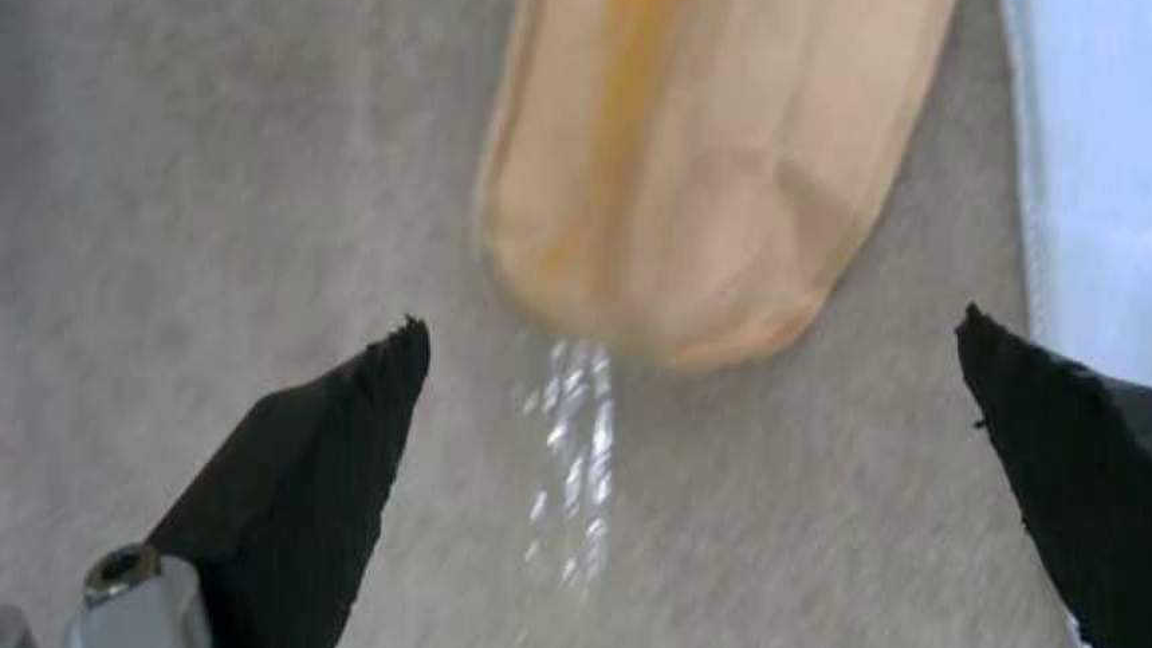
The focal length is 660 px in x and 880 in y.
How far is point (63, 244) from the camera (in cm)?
31.0
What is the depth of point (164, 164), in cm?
29.2
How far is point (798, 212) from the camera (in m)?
0.187
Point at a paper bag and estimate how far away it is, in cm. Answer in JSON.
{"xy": [723, 87], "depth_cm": 16.3}
